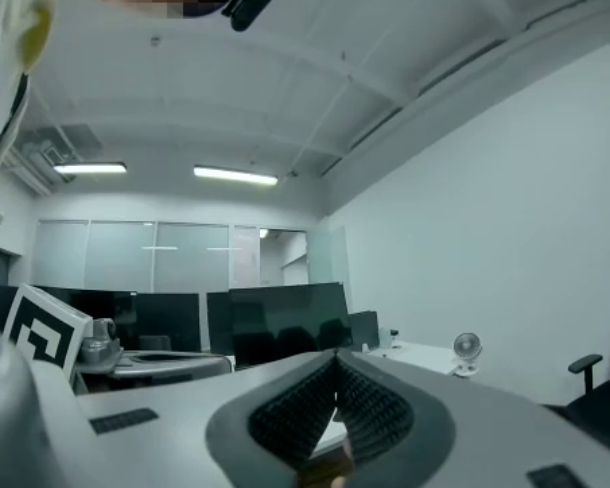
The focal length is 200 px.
Of the surface at column 427, row 111 and the surface at column 494, row 169, the lower depth value goes to the surface at column 494, row 169.
Looking at the surface at column 396, row 190 and the surface at column 234, row 270, what sits nearer the lens is the surface at column 396, row 190.
Going straight from the surface at column 494, row 169 to the surface at column 493, row 105 covers 0.59 m.
